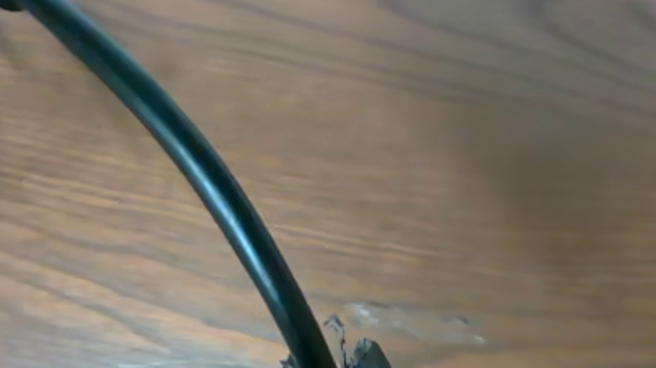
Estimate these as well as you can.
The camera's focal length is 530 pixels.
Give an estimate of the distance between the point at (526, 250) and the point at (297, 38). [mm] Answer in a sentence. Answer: In the real scene, the point at (526, 250) and the point at (297, 38) are separated by 202 mm, point to point.
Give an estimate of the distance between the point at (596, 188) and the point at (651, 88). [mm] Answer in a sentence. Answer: In the real scene, the point at (596, 188) and the point at (651, 88) are separated by 81 mm, point to point.
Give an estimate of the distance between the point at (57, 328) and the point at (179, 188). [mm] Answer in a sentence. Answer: In the real scene, the point at (57, 328) and the point at (179, 188) are separated by 110 mm, point to point.
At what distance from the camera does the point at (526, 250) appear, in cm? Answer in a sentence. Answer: The point at (526, 250) appears at a camera distance of 31.9 cm.
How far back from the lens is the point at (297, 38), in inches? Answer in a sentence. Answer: From the lens, the point at (297, 38) is about 14.2 in away.
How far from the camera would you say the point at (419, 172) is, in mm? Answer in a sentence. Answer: The point at (419, 172) appears at a camera distance of 333 mm.
